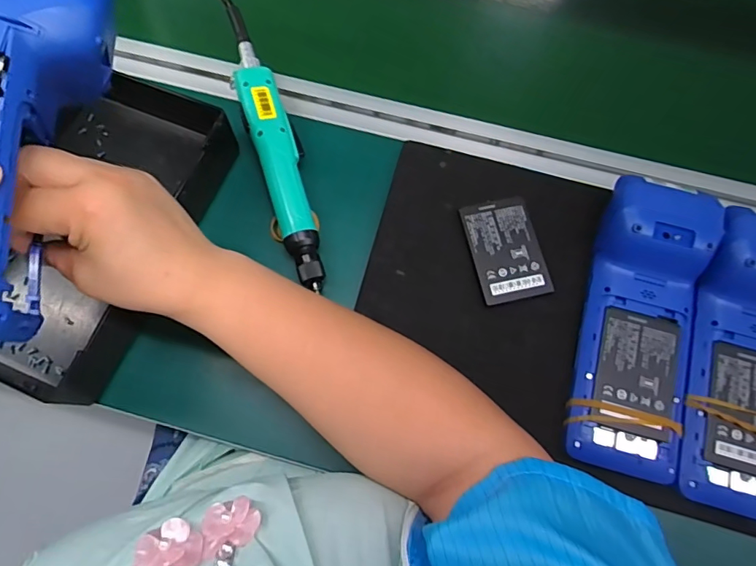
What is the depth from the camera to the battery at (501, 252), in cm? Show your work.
Opposite edges: (492, 201), (521, 299)
Real size across the view ~ 8.6 cm
Apparent size = sqrt((521 - 492)**2 + (299 - 201)**2) = 102 px
Focal length ~ 480 px
Depth = focal length * real size / apparent size = 480 * 8.6 / 102 = 40.5 cm
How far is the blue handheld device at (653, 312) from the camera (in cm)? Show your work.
Opposite edges: (671, 187), (614, 471)
Real size across the view ~ 21.5 cm
Apparent size = sqrt((671 - 614)**2 + (471 - 187)**2) = 290 px
Depth = focal length * real size / apparent size = 480 * 21.5 / 290 = 35.6 cm
